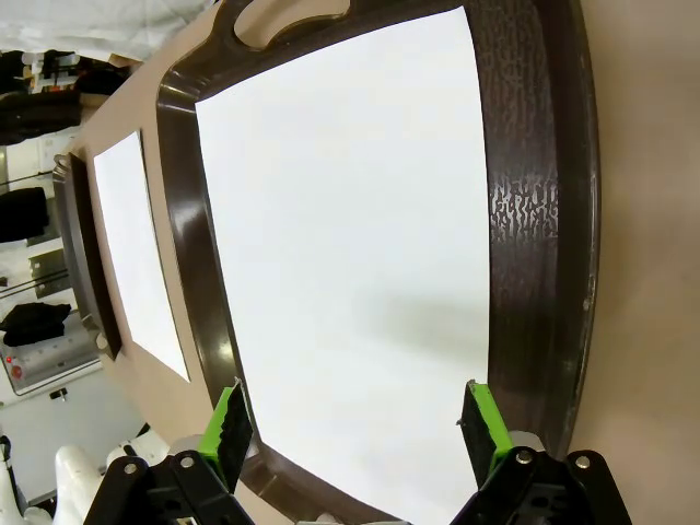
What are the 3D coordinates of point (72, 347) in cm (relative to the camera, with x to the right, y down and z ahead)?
(-308.4, 83.5, 355.2)

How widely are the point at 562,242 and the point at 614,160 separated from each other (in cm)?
3.7

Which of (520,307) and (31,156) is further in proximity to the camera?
(31,156)

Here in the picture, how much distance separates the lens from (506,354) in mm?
158

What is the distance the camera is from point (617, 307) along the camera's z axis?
12.7 centimetres

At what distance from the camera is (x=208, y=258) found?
0.985 ft

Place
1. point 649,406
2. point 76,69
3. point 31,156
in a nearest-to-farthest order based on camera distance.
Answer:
point 649,406 < point 76,69 < point 31,156

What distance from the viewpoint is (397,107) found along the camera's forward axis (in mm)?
161

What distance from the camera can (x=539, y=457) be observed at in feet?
0.282

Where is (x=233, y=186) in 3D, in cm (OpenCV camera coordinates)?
(-8.0, -5.8, 25.5)

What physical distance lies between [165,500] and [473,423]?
0.094 meters

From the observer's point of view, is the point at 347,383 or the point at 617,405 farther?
the point at 347,383

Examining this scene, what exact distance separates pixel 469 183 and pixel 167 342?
0.424 metres

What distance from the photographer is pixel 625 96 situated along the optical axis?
106 mm

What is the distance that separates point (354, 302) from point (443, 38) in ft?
0.448

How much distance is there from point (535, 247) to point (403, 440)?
5.39 inches

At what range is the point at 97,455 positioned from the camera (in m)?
3.745

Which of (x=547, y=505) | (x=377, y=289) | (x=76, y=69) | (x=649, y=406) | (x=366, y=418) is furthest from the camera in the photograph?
(x=76, y=69)

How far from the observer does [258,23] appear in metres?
0.193

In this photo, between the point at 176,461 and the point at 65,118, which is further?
the point at 65,118

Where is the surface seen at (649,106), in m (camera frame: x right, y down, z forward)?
(0.105, -0.058, 0.101)

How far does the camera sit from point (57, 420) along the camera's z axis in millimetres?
3369

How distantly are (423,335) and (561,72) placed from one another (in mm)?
130
